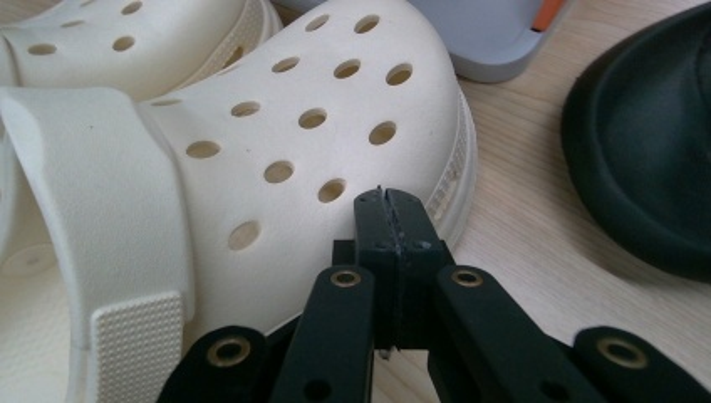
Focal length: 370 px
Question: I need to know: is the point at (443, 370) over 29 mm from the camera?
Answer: yep

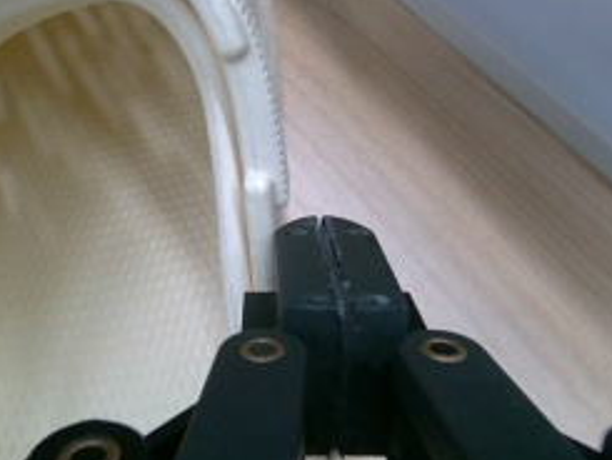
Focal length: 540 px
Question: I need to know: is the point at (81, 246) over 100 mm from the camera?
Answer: yep

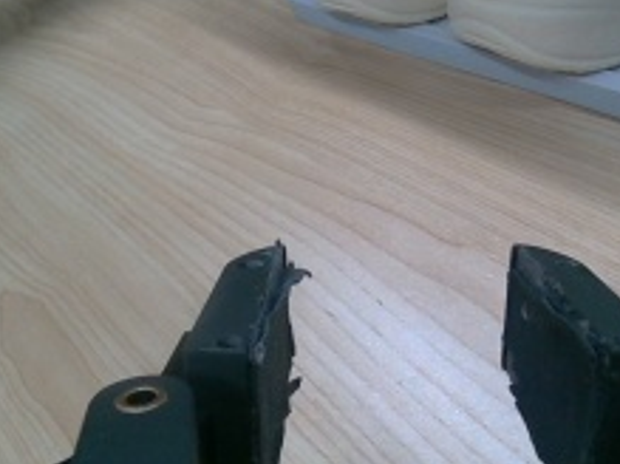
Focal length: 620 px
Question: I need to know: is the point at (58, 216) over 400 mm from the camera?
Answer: nope

